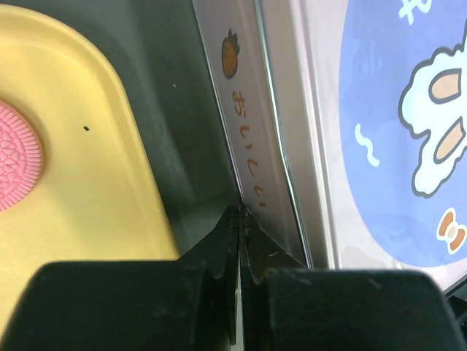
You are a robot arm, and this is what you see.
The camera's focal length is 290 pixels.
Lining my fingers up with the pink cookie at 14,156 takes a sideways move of 8.3cm left.
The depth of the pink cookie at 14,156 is 10.4cm.
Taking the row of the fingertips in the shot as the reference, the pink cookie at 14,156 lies above it.
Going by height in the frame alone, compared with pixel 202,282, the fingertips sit higher.
